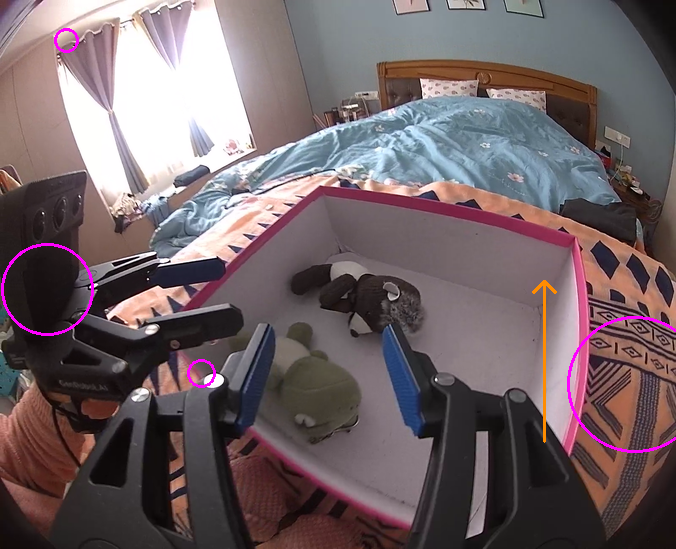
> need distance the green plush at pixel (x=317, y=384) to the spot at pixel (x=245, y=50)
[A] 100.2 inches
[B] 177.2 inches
A
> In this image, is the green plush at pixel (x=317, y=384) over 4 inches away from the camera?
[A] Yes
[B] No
A
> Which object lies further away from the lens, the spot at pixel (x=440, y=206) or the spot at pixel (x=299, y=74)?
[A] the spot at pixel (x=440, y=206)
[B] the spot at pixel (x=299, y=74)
B
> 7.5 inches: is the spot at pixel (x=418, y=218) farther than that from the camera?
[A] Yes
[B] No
A
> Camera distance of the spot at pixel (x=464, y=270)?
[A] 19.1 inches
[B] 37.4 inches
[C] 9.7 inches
C
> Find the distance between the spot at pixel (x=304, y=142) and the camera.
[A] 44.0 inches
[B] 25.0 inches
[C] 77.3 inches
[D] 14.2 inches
A
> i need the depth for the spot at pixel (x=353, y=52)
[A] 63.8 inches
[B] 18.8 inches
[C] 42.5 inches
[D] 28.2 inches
A
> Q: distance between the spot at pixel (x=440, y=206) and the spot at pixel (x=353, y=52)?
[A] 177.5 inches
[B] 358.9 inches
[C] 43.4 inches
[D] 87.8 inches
D
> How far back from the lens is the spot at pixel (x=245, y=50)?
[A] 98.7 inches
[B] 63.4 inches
B
